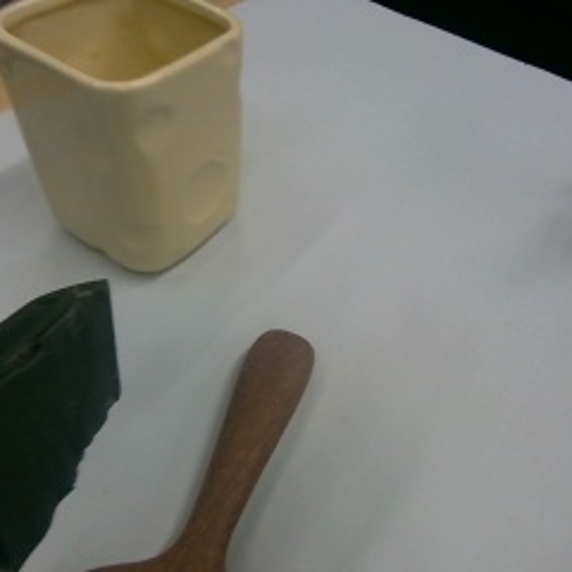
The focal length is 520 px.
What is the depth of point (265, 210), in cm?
31.0
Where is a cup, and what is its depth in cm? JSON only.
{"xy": [117, 67], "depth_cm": 25.4}
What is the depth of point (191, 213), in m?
0.252
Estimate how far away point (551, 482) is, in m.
0.225
